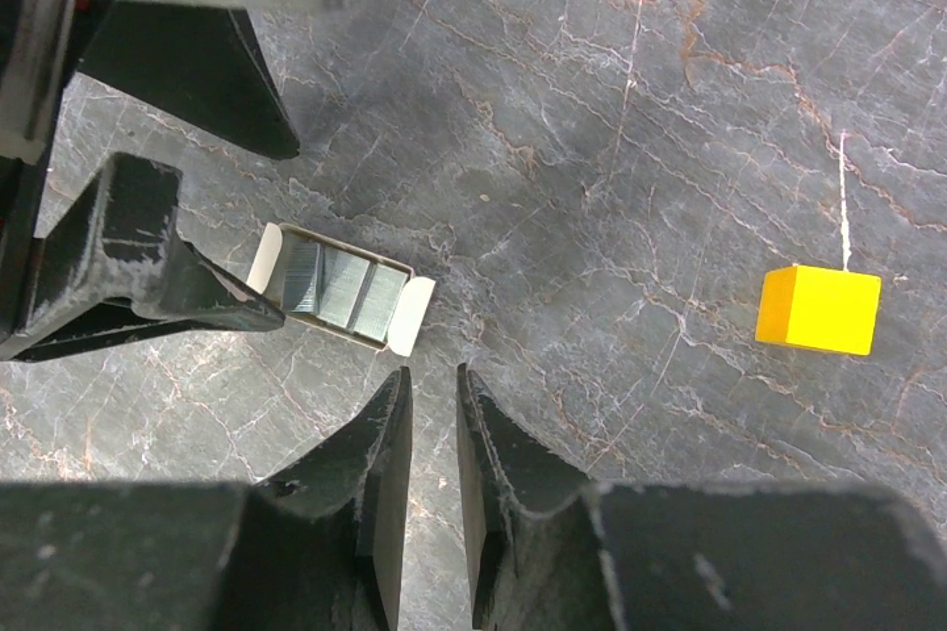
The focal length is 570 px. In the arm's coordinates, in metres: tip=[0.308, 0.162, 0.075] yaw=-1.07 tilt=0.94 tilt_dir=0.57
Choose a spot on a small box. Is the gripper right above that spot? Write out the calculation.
Small box: pixel (374, 292)
Where the gripper would land: (452, 370)
Gap right in the picture ≈ -0.028 m
Gap up in the picture ≈ 0.029 m
Picture right, in the arm's axes = (cos(yaw), sin(yaw)) = (cos(-1.07), sin(-1.07)) = (0.480, -0.877)
Picture up, in the arm's axes = (-sin(yaw), cos(yaw)) = (0.877, 0.480)
Move = gap right × picture right + gap up × picture up = -0.028 × (0.480, -0.877) + 0.029 × (0.877, 0.480) = (0.012, 0.038) m
Goal = tip + move = (0.308, 0.162) + (0.012, 0.038) = (0.320, 0.200) m
Distance to move = √(0.012² + 0.038²) = 0.040 m
Lined up (within 0.02 m)? 0.040 ≥ 0.02, so no
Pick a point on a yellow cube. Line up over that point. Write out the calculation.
Yellow cube: pixel (820, 303)
Where the gripper would land: (452, 370)
Gap right in the picture ≈ 0.119 m
Gap up in the picture ≈ 0.023 m
Picture right, in the arm's axes = (cos(yaw), sin(yaw)) = (cos(-1.07), sin(-1.07)) = (0.480, -0.877)
Picture up, in the arm's axes = (-sin(yaw), cos(yaw)) = (0.877, 0.480)
Move = gap right × picture right + gap up × picture up = 0.119 × (0.480, -0.877) + 0.023 × (0.877, 0.480) = (0.077, -0.093) m
Goal = tip + move = (0.308, 0.162) + (0.077, -0.093) = (0.385, 0.069) m
Distance to move = √(0.077² + (-0.093)²) = 0.121 m
Already lined up (within 0.02 m)? 0.121 ≥ 0.02, so no
